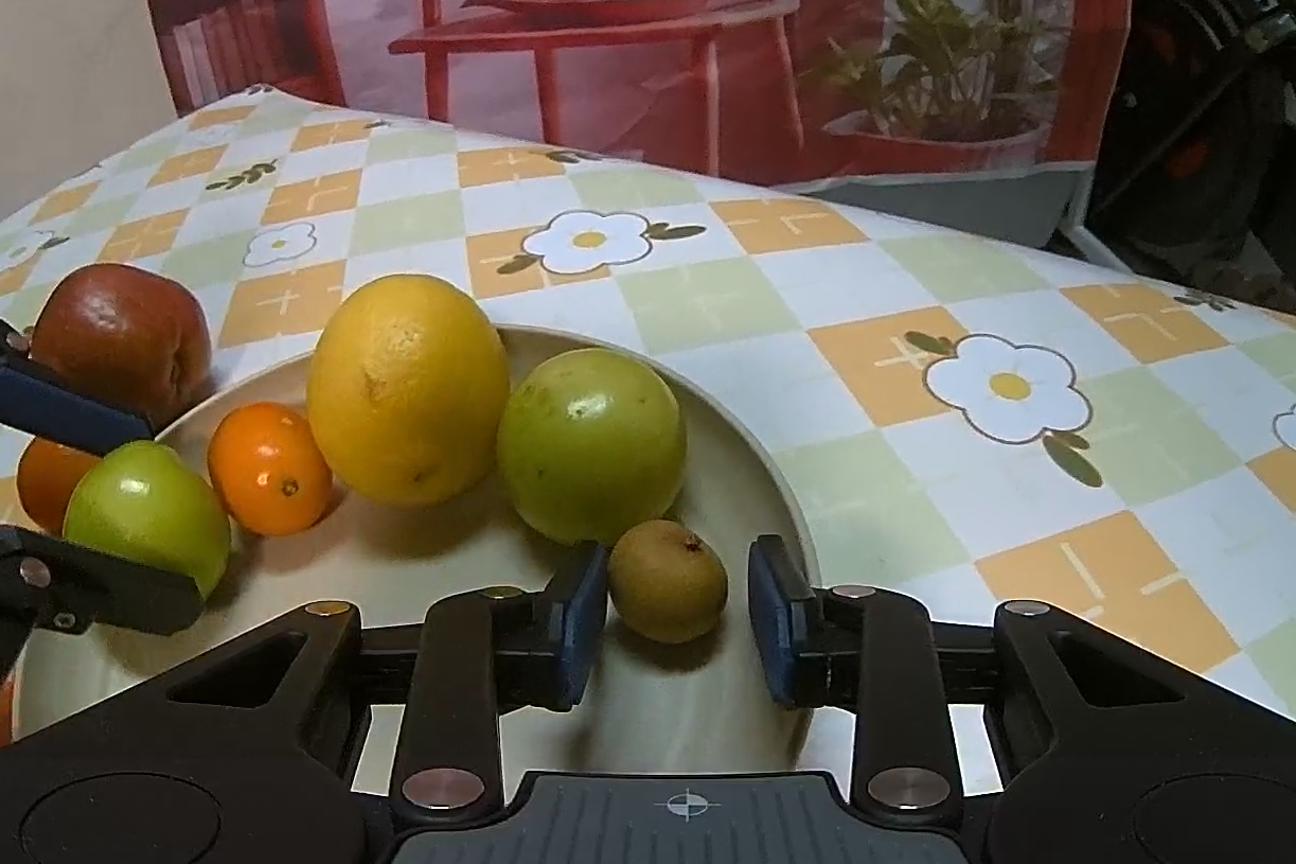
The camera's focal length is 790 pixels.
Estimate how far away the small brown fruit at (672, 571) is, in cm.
17.2
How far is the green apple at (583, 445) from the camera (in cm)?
18.8
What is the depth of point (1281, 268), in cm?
86.5
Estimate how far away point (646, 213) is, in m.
0.350
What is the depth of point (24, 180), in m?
0.984
